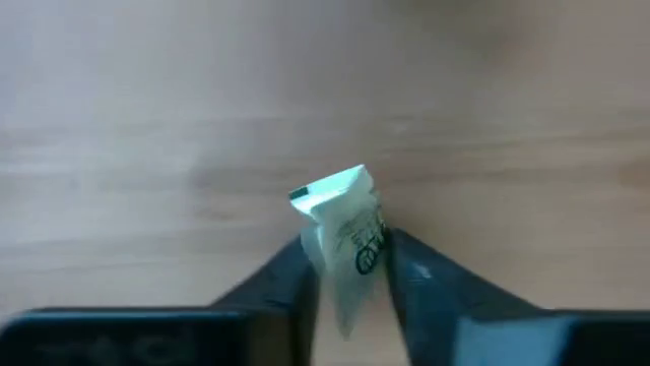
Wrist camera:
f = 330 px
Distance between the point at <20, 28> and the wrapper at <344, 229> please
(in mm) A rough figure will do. 115
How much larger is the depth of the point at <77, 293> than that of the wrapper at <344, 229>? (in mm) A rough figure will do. 33
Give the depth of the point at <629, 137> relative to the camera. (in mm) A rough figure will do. 103
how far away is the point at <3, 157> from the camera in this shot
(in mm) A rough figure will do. 108
